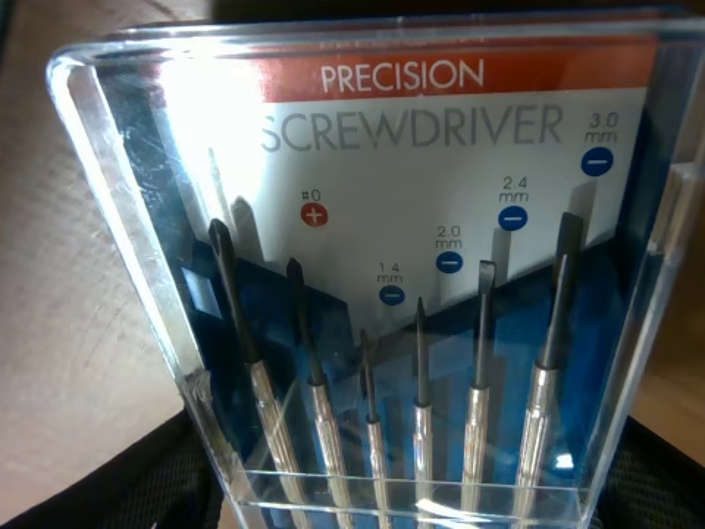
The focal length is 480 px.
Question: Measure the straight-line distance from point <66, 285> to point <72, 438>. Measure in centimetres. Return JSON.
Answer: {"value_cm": 6.0}

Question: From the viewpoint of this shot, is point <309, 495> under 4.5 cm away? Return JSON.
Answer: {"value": false}

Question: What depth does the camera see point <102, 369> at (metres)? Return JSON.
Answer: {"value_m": 0.123}

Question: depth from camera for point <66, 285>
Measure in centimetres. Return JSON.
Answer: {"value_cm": 10.8}

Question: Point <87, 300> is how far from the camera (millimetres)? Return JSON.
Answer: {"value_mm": 109}

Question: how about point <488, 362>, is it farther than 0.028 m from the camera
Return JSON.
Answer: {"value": true}

